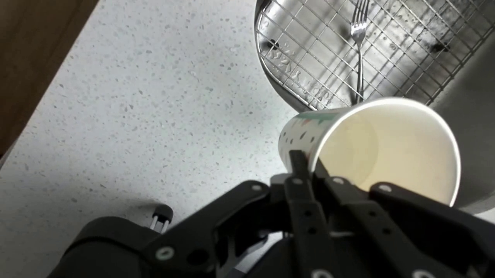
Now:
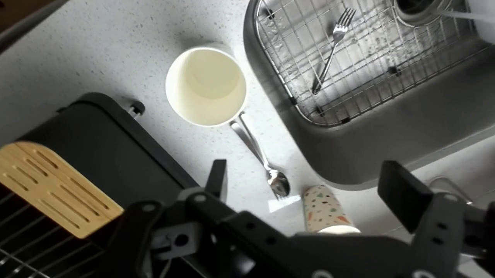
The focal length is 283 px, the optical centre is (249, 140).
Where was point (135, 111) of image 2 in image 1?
[161, 220]
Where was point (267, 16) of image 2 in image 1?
[270, 48]
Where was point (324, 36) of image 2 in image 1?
[343, 43]
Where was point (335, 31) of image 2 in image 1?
[353, 32]
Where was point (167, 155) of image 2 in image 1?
hidden
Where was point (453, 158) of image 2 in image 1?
out of view
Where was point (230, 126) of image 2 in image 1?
hidden
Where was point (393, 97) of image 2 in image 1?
[452, 76]
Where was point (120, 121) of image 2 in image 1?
[141, 248]
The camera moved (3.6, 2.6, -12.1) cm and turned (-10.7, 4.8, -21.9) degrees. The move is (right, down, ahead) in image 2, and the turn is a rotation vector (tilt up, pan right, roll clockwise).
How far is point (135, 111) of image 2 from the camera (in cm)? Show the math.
Match in image 1: (161, 220)
Lens distortion: small
Without the rotation = (161, 220) rotated by (10.7, -4.8, 21.9) degrees = (123, 125)
Disparity in y = 125 - 111 = 14 px
Pixels from centre = 125 - 140 = -15 px
Depth = (focal length × move down - pixels from centre × move ahead) / disparity = (283 × 2.6 - (-15) × (-12.1)) / 14 = (735.8 - 181.5) / 14 = 554.3 / 14 = 39.6 cm
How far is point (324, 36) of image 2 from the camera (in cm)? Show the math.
Match in image 1: (343, 43)
Lens distortion: small
Without the rotation = (343, 43) rotated by (10.7, -4.8, 21.9) degrees = (364, 26)
Disparity in x = 364 - 324 = 40 px
Pixels from centre = 364 - 249 = 115 px
Depth = (focal length × move right - pixels from centre × move ahead) / disparity = (283 × 3.6 - 115 × (-12.1)) / 40 = (1018.8 - (-1391.5)) / 40 = 2410.3 / 40 = 60.3 cm
